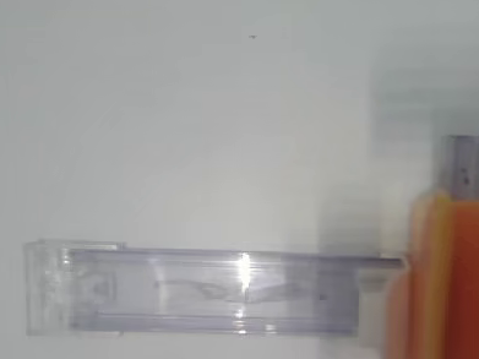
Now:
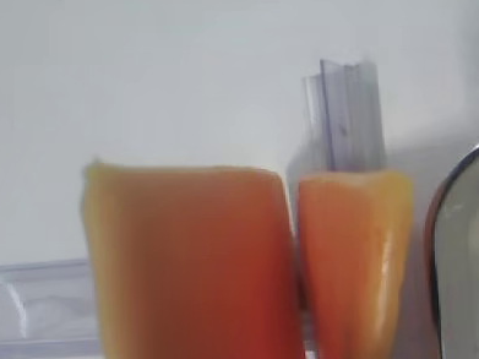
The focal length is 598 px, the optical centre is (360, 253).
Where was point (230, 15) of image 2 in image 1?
[393, 79]
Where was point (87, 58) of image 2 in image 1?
[263, 89]
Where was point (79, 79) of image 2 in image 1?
[252, 104]
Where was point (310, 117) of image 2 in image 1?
[441, 164]
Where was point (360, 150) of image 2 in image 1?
[476, 194]
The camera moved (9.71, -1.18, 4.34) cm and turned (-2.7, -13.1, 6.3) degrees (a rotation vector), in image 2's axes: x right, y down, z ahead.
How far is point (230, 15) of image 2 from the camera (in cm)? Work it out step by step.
In image 1: (393, 79)
Lens distortion: small
Corrected for the turn = (393, 79) rotated by (2.7, 13.1, -6.3) degrees = (513, 30)
Parallax in x = 513 - 230 = 283 px
Pixels from centre = 513 - 360 = 153 px
Depth = (focal length · move right - pixels from centre · move ahead) / parallax = (598 · 9.71 - 153 · 4.34) / 283 = (5806.58 - 664.02) / 283 = 5142.56 / 283 = 18.2 cm
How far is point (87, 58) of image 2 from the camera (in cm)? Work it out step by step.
In image 1: (263, 89)
Lens distortion: small
Corrected for the turn = (263, 89) rotated by (2.7, 13.1, -6.3) degrees = (381, 65)
Parallax in x = 381 - 87 = 294 px
Pixels from centre = 381 - 360 = 21 px
Depth = (focal length · move right - pixels from centre · move ahead) / parallax = (598 · 9.71 - 21 · 4.34) / 294 = (5806.58 - 91.14) / 294 = 5715.44 / 294 = 19.4 cm
